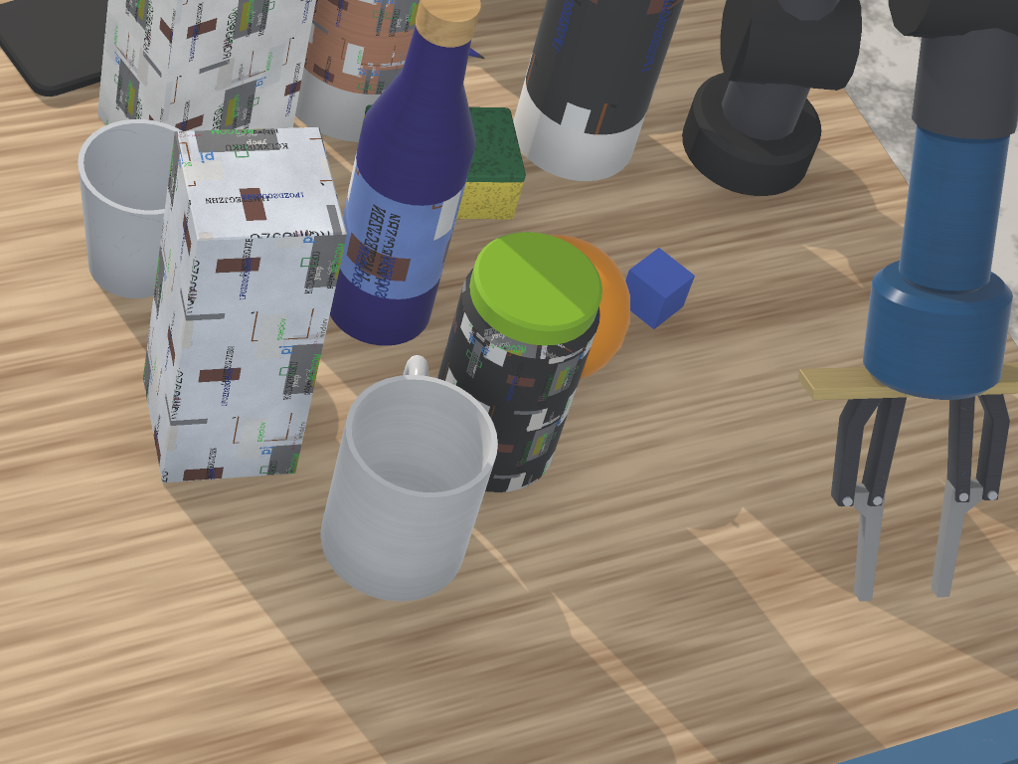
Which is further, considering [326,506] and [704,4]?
[704,4]

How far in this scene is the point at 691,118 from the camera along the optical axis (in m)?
1.480

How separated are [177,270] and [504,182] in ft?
0.934

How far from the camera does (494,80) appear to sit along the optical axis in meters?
1.504

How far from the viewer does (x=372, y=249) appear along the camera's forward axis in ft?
4.246

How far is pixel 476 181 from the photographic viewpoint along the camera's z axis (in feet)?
4.586

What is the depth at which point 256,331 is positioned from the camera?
1181 mm

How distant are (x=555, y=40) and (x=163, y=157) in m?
0.239

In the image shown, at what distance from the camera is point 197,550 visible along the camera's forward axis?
4.068 ft

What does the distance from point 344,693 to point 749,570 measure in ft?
0.783

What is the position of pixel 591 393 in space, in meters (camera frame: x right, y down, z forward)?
(0.046, 0.006, 1.359)

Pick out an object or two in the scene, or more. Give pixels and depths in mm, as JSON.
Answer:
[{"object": "cup", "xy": [130, 181], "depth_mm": 1337}, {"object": "jar", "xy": [524, 345], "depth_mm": 1207}]

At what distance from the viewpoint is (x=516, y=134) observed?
142.3 centimetres

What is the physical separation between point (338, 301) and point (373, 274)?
0.140 feet

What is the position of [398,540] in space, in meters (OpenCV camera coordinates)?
(-0.055, 0.079, 1.204)

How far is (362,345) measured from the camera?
4.422 ft

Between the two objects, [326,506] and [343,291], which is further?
[343,291]

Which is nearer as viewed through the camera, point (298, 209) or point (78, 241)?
point (298, 209)
